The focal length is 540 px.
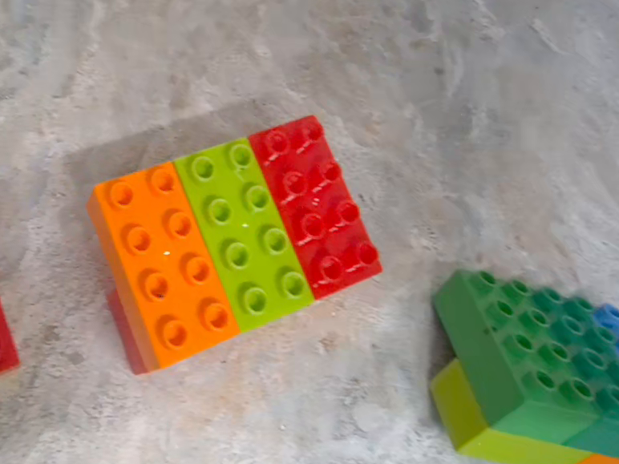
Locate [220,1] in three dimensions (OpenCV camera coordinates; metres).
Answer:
(-0.044, -0.105, 0.263)

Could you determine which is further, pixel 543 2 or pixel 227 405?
pixel 543 2

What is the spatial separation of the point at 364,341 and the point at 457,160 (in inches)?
4.10

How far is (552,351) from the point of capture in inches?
9.95

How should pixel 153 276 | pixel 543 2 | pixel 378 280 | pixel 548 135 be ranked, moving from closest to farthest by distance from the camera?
1. pixel 153 276
2. pixel 378 280
3. pixel 548 135
4. pixel 543 2

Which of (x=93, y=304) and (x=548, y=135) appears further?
(x=548, y=135)

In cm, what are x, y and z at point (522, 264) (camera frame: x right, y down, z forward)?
(9.4, 1.5, 30.4)

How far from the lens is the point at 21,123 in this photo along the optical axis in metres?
0.20

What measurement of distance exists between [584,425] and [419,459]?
58 mm

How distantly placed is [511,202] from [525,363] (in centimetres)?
9.4

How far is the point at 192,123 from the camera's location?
9.38 inches

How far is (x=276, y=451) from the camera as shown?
21.9 centimetres

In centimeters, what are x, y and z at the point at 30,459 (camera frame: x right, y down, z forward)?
(-9.7, 7.7, 17.1)

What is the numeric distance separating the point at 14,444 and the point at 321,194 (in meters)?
0.14

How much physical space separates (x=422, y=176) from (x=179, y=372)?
15.2 cm

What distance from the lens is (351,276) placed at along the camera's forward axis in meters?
0.21

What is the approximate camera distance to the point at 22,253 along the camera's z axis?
0.614ft

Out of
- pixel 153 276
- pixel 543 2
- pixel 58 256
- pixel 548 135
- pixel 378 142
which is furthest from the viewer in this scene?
pixel 543 2

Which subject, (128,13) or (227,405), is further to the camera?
(128,13)

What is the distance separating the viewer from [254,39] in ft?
0.87

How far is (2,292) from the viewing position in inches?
7.09

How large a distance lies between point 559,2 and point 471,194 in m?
0.14

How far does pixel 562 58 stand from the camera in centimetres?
35.7
